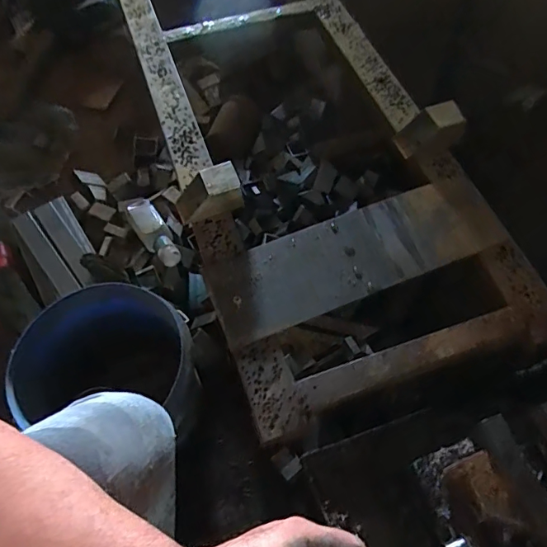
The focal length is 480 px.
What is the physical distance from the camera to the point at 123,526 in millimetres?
326

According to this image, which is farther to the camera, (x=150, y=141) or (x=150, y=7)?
(x=150, y=141)

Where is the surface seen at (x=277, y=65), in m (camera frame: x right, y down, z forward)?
(0.010, -0.496, 1.141)

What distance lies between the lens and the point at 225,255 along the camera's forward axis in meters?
0.550

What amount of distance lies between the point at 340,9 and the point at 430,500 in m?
0.739

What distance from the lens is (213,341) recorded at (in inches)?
35.10

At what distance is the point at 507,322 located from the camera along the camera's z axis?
499 millimetres

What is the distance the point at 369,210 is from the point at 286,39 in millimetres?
722

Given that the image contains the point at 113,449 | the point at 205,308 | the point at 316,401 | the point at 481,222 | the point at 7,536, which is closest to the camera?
the point at 7,536

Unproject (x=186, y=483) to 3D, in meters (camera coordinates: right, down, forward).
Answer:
(-0.150, 0.360, 0.821)

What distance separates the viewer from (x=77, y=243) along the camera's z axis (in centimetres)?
96.1

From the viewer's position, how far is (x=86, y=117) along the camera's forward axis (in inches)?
47.42

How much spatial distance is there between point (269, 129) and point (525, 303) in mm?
898

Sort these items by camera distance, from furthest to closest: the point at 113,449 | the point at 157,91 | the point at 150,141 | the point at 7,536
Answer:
the point at 150,141
the point at 157,91
the point at 113,449
the point at 7,536

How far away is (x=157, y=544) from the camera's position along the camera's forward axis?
0.322 metres

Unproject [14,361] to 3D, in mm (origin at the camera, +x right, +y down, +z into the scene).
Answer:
(-378, 129, 700)

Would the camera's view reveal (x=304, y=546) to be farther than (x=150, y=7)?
No

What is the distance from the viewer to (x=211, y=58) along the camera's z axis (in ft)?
4.145

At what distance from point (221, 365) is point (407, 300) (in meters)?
0.366

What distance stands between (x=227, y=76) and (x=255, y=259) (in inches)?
34.83

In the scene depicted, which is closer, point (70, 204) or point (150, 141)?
point (70, 204)

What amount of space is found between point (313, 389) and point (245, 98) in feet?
2.891

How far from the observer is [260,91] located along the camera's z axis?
116.8 centimetres
